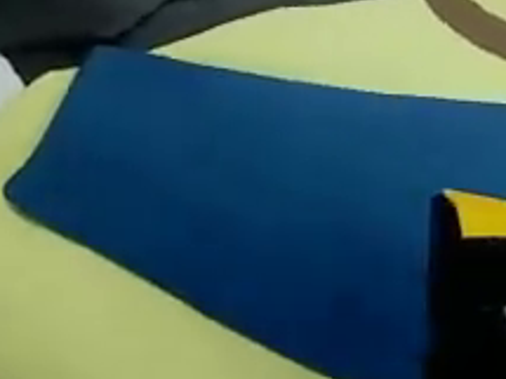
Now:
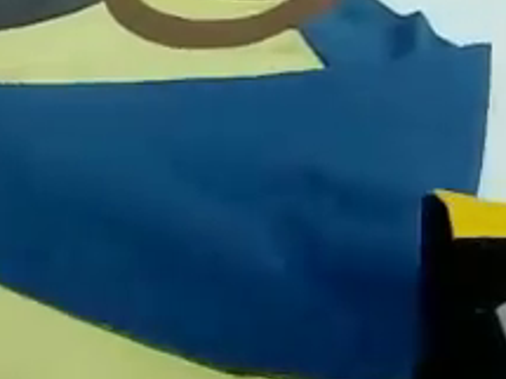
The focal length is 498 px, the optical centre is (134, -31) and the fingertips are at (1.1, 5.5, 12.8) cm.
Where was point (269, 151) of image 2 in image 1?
out of view
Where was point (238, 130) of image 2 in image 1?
out of view
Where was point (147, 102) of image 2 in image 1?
[496, 127]
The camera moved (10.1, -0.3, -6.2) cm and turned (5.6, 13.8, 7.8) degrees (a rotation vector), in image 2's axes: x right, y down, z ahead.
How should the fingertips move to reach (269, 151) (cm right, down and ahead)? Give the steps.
Same point in image 1: out of view, so can't triangulate
Depth ≈ 18.6 cm
Right of the camera ≈ 5.4 cm
Down from the camera ≈ 7.4 cm
From the fingertips = (right, down, depth) - fingertips = (5.4, 7.4, 18.6) - (1.1, 5.5, 12.8) = (4.3, 1.9, 5.8) cm
Would the fingertips close on that exact spot? no
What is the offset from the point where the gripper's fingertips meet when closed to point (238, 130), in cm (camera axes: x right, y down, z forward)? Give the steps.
Same point in image 1: out of view, so can't triangulate
Depth ≈ 20.0 cm
Right of the camera ≈ 4.4 cm
Down from the camera ≈ 6.8 cm
From the fingertips = (right, down, depth) - fingertips = (4.4, 6.8, 20.0) - (1.1, 5.5, 12.8) = (3.3, 1.3, 7.2) cm
Would the fingertips close on that exact spot? no
